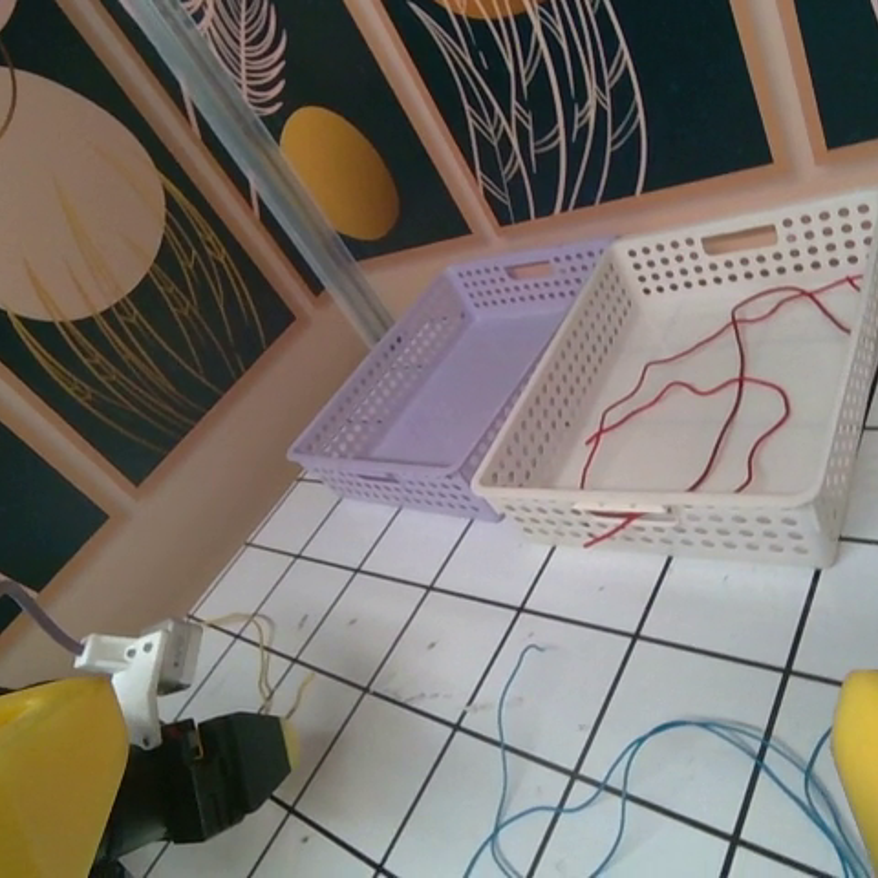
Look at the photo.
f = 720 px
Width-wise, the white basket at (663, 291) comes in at 0.256 metres.
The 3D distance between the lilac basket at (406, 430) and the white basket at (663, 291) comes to 0.316 metres.
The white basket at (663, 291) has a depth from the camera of 0.731 metres.
